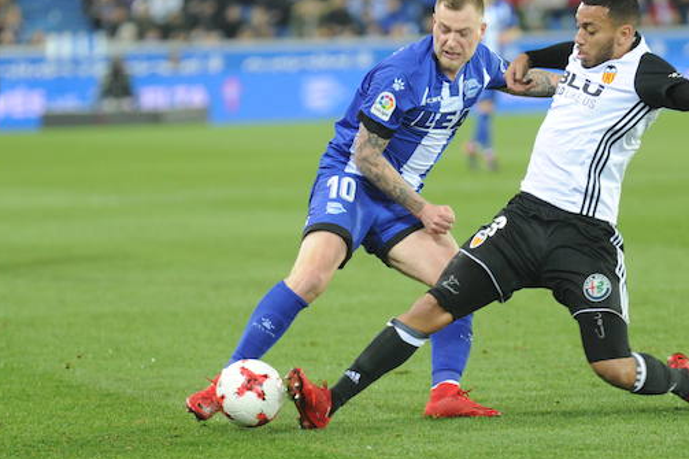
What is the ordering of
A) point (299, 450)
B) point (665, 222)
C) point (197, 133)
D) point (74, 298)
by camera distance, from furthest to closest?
point (197, 133) > point (665, 222) > point (74, 298) > point (299, 450)

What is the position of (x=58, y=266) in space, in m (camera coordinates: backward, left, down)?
(-26.09, 2.21, 0.29)

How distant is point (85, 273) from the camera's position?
2513 cm

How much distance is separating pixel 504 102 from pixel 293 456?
58395 mm

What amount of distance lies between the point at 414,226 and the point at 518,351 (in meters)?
3.05

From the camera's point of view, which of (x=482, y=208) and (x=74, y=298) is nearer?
(x=74, y=298)

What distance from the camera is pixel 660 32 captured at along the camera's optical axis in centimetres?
6868

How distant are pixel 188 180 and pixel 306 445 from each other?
28.4m

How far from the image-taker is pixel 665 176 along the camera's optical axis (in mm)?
39427

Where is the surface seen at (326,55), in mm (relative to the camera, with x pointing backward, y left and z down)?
(-66635, 351, -3430)

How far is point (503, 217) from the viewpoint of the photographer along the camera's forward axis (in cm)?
1376

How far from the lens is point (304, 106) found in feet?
218

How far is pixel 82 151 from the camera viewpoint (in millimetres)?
51583

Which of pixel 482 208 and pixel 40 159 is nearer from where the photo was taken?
pixel 482 208

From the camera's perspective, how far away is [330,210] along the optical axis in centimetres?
1435

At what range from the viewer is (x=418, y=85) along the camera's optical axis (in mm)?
14130

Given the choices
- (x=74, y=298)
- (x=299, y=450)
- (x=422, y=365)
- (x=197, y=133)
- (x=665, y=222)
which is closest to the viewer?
(x=299, y=450)

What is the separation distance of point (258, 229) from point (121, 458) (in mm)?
17959

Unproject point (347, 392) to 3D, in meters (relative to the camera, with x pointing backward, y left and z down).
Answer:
(-13.66, -0.01, 0.66)

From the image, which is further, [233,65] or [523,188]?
[233,65]

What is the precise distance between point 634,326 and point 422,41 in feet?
16.4

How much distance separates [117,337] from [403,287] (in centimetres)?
460

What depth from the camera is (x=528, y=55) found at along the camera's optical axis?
14750mm
